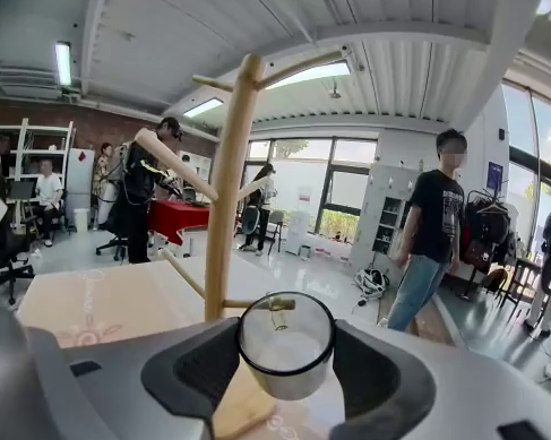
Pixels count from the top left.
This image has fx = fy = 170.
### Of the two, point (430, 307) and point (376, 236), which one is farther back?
point (376, 236)

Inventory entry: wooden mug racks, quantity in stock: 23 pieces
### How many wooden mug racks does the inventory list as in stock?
The inventory lists 23 pieces in stock.

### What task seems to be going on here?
The gripper seems to be hanging a clear cup on the wooden rack or taking it off.

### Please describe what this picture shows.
A wide-angle view shows a gripper with a clear cup near a wooden rack with pegs on a table, with several people standing and sitting in a bright room with large windows behind it.

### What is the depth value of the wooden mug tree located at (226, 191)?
~0.12 m

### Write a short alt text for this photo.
A gripper holds a clear cup in front of a wooden mug tree in a busy workshop-like room.

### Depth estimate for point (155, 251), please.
~2.25 m

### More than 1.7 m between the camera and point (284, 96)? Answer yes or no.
yes

